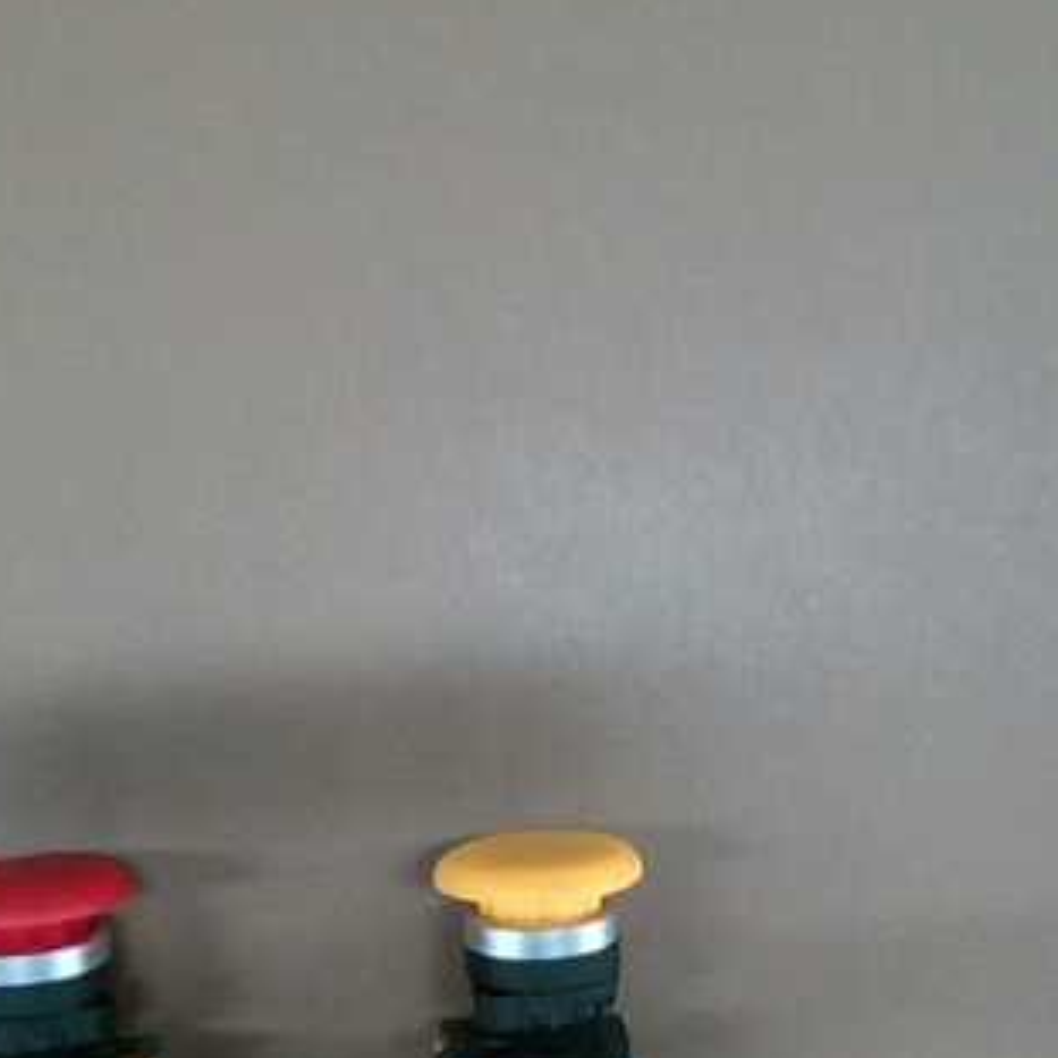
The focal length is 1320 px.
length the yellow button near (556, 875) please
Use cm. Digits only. 3.8
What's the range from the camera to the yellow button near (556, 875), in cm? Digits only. 24.5
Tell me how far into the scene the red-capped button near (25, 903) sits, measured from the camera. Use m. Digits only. 0.240
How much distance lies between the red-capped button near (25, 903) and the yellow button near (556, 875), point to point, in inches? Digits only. 3.8
